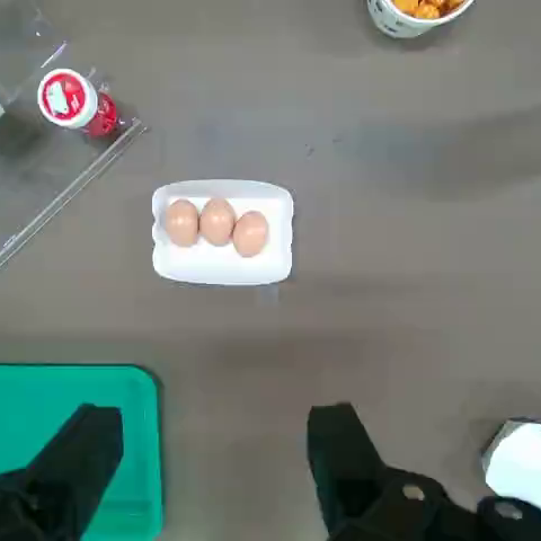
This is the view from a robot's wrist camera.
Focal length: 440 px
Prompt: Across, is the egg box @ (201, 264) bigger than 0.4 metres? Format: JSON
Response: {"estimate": false}

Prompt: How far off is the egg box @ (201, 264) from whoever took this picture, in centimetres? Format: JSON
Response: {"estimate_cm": 55.0}

